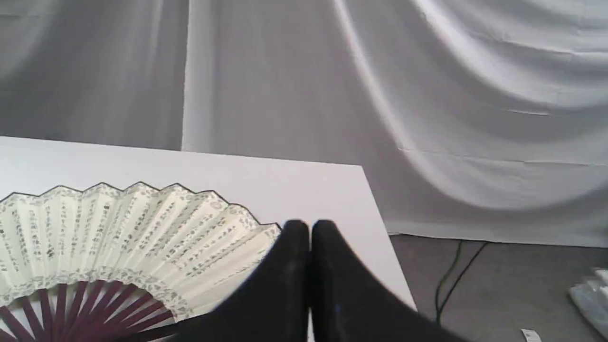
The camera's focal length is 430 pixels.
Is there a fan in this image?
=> Yes
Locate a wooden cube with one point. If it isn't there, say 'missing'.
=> missing
